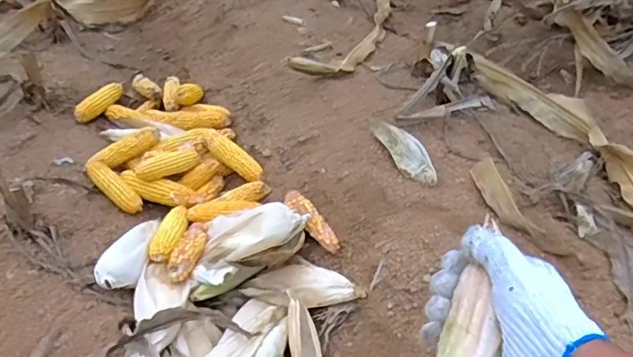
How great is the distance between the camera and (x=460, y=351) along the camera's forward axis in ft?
1.190

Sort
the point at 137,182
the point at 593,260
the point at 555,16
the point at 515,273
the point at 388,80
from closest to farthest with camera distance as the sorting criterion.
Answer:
the point at 515,273 < the point at 593,260 < the point at 137,182 < the point at 388,80 < the point at 555,16

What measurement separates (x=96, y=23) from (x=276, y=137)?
2.904 ft

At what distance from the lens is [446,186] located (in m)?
1.014

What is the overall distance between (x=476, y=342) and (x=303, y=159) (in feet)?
2.538

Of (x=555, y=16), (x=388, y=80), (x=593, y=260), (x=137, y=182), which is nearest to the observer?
(x=593, y=260)

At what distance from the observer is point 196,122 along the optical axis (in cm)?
124.7

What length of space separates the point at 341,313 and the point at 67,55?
3.667 ft

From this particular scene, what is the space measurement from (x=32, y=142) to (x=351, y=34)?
823 millimetres

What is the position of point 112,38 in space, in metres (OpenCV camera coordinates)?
(-0.626, -0.430, 1.655)

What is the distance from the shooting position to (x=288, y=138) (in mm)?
1163

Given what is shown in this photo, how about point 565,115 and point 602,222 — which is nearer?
point 602,222

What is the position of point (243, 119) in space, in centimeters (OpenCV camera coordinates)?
(-17.5, -14.1, 128.8)

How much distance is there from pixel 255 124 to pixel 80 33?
73.5 centimetres

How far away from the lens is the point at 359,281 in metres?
0.883

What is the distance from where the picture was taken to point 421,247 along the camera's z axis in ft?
2.893

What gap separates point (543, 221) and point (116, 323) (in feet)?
2.400

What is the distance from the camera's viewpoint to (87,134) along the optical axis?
125.1cm

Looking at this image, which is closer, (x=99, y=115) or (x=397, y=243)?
(x=397, y=243)

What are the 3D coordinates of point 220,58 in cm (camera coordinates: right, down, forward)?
(-26.1, -32.5, 146.6)

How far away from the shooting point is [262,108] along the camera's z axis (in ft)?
4.184

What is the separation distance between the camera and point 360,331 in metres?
0.838
